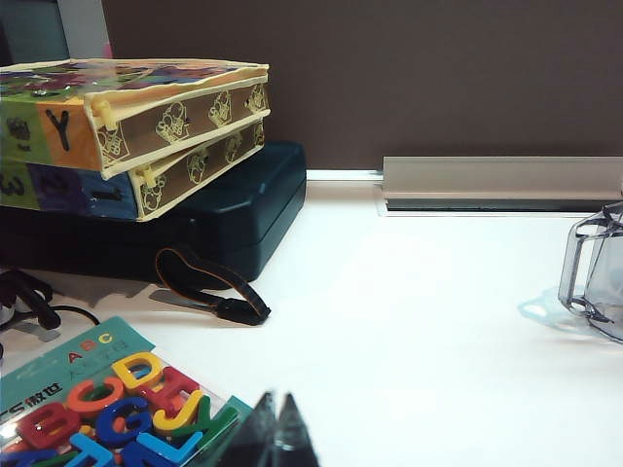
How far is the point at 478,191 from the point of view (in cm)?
69.1

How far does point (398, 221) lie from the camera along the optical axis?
592 millimetres

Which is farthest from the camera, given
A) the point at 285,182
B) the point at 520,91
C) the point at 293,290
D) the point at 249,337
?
the point at 520,91

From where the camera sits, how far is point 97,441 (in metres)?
0.242

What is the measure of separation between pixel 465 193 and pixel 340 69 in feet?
0.883

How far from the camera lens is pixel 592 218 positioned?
0.356 meters

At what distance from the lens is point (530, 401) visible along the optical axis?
31.3 cm

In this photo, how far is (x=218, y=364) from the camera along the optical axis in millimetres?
349

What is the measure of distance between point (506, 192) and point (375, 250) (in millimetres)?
294

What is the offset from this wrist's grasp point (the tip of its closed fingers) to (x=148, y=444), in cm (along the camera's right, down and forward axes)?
(-8.2, 7.3, 14.1)

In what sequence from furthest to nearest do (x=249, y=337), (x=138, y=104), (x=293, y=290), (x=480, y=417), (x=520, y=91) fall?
(x=520, y=91) > (x=293, y=290) > (x=249, y=337) > (x=138, y=104) > (x=480, y=417)

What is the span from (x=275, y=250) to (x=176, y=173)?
0.506ft

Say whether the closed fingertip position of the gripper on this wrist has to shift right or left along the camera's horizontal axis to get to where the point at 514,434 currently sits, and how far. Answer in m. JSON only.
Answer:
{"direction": "right", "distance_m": 0.135}

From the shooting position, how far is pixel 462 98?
671 mm

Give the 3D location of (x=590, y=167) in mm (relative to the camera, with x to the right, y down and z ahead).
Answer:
(410, -102, 674)

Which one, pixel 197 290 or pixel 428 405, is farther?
pixel 197 290

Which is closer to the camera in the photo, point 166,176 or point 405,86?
point 166,176

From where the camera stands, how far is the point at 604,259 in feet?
1.162

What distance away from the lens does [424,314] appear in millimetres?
404

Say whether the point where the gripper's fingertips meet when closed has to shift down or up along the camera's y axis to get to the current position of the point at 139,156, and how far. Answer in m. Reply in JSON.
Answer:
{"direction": "up", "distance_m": 0.102}

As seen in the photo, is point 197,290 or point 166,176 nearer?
point 166,176

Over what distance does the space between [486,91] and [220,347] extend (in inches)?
21.33

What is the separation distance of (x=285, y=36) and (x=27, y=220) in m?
0.416

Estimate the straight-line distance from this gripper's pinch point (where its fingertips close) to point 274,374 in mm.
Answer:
254

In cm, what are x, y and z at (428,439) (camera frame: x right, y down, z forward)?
(7.0, 13.1, 28.5)

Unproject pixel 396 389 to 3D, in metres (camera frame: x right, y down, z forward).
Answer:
(0.056, 0.113, 0.323)

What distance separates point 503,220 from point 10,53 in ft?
3.587
